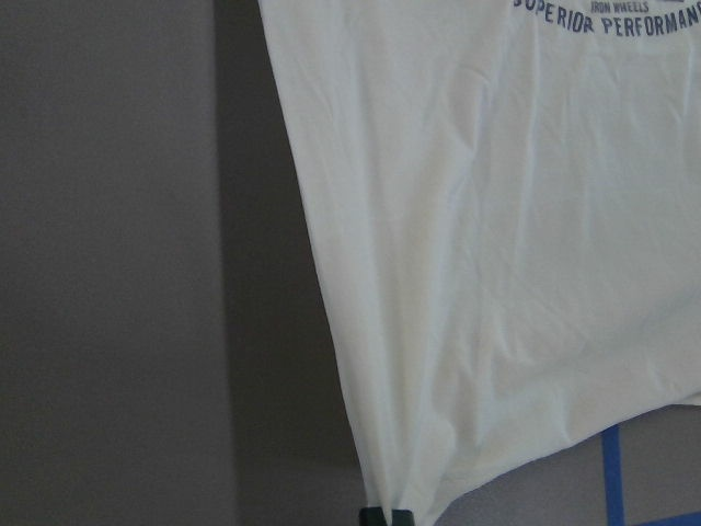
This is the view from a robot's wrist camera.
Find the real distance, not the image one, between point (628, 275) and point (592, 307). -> 2.9 cm
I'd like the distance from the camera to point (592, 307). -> 25.2 cm
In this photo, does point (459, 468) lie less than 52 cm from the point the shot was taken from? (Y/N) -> Y
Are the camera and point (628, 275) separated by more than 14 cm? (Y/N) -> Y
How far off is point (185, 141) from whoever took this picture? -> 21.7 cm
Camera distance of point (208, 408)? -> 21.2 cm
